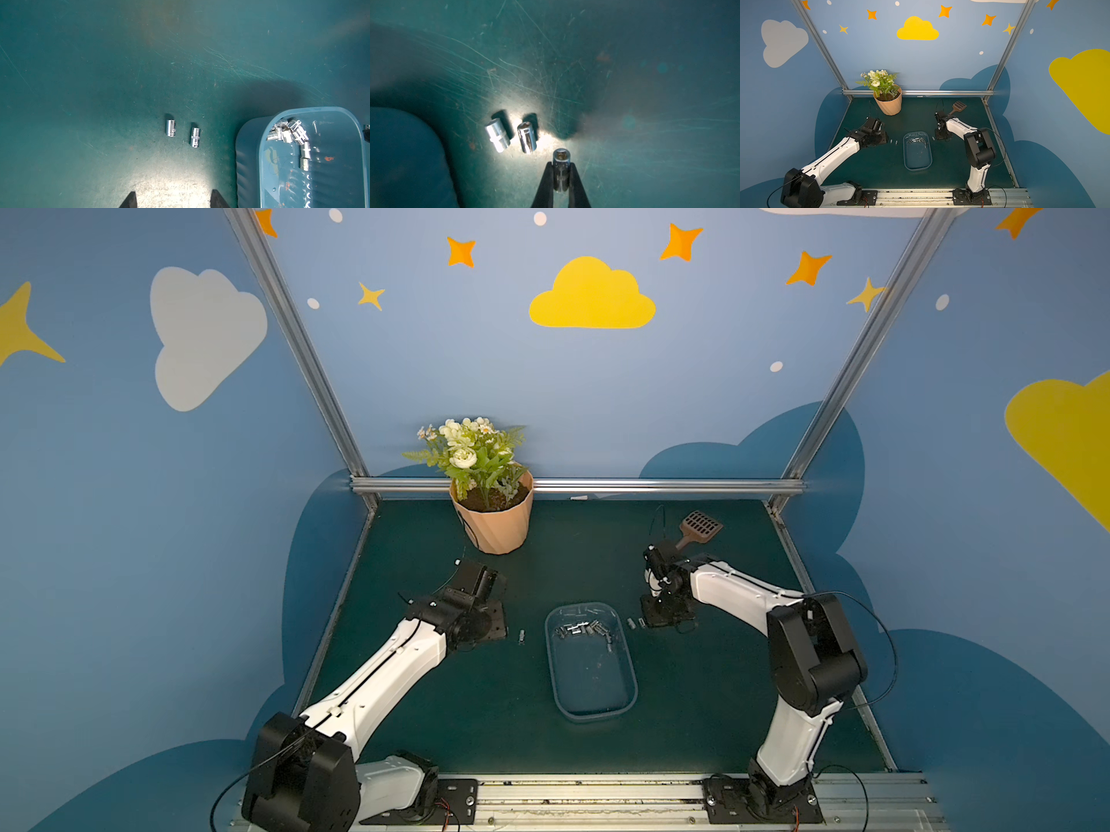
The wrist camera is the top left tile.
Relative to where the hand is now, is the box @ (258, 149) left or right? right
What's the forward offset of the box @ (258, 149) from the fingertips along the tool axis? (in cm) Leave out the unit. 6.1
